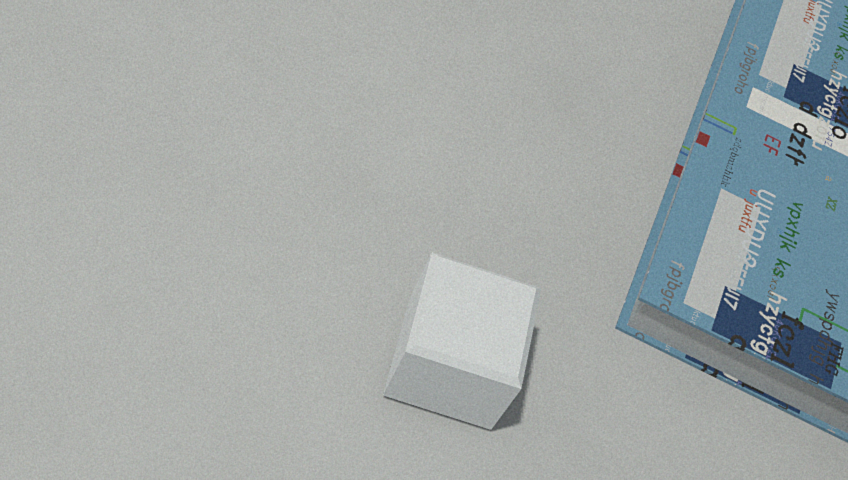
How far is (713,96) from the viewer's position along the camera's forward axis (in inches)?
10.98

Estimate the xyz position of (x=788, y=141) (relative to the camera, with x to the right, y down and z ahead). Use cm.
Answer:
(8.3, -2.3, 27.7)

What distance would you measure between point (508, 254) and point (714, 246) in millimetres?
44

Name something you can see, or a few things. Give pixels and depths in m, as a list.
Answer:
- cube (463, 342): 0.220 m

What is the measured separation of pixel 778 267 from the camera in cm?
25.8

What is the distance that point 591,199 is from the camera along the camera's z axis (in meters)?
0.27

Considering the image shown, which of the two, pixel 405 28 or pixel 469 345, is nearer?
pixel 469 345

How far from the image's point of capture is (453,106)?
27.7 cm

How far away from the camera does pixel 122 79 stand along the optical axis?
259 mm

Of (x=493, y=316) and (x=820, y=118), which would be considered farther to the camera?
(x=820, y=118)

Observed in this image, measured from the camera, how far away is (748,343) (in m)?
0.25

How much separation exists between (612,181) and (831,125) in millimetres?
54

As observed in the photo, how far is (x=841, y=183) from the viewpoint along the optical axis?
27.4cm

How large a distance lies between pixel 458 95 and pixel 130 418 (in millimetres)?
107

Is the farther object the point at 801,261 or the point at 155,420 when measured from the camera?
the point at 801,261

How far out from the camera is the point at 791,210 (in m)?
0.27

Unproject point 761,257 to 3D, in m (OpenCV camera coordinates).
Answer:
(0.072, 0.004, 0.258)

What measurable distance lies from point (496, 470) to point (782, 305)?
0.232 feet
